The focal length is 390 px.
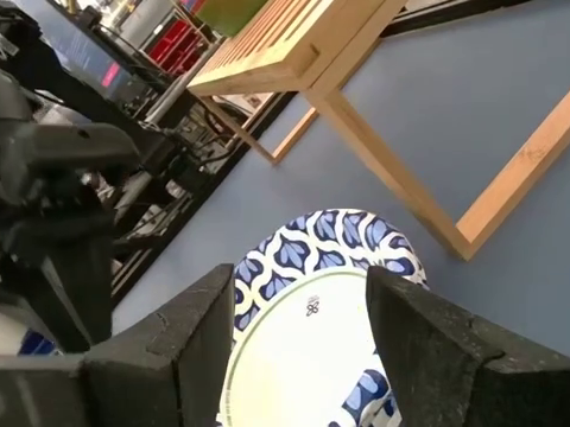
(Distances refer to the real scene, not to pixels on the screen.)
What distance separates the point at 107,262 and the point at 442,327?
19.7cm

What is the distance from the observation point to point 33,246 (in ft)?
0.637

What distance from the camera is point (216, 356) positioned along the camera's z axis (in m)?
0.084

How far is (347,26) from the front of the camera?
17.4cm

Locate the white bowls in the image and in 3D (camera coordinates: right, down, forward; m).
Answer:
[328, 310], at (0.030, 0.067, 0.269)

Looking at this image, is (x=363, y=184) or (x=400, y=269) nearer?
(x=400, y=269)

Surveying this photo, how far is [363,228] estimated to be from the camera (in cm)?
23.8

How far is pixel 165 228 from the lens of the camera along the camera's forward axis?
73.5 cm

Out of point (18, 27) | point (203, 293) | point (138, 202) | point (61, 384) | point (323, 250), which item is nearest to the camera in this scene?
point (61, 384)

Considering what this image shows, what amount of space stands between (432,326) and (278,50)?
161 millimetres

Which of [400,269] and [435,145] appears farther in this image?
[435,145]

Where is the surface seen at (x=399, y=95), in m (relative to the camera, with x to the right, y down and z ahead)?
(0.128, -0.132, 0.437)

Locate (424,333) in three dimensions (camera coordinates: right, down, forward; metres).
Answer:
(0.026, 0.023, 0.073)

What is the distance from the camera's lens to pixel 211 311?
0.262ft

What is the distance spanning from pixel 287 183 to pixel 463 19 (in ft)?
0.904

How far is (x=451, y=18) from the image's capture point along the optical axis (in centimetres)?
47.2

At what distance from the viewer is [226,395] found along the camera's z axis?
26.1 centimetres

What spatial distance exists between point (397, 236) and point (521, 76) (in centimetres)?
19.8
